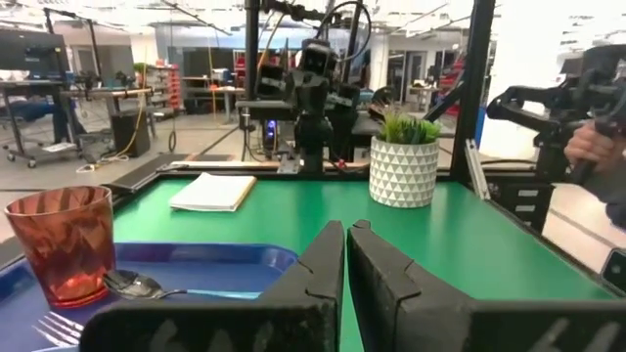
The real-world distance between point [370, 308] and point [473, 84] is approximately 0.805 m.
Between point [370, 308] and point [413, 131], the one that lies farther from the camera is point [413, 131].
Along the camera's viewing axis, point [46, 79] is 4.173 m out.
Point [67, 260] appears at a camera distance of 0.353 m.
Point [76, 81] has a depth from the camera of 4.409 m.
